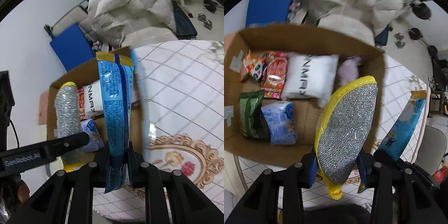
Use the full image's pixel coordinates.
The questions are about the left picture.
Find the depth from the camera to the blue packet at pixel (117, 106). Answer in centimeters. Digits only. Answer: 8.5
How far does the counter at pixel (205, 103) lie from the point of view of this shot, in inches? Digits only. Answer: 7.8
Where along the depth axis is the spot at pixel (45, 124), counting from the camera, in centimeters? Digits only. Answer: 56.7
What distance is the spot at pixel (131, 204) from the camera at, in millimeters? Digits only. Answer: 266
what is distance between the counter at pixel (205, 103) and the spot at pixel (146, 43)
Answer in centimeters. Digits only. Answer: 60.6
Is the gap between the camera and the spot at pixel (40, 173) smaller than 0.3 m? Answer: Nope
